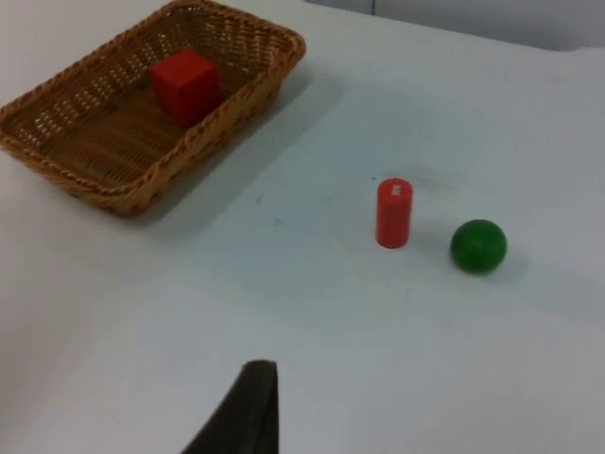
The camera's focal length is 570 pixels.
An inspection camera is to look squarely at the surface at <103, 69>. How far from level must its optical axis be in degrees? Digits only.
15

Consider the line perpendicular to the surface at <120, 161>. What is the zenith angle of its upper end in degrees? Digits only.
1

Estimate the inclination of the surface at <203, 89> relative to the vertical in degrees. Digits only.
3

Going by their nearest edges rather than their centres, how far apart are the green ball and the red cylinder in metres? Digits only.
0.036

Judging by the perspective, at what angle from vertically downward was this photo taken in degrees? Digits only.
43

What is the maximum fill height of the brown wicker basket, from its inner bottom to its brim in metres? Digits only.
0.052

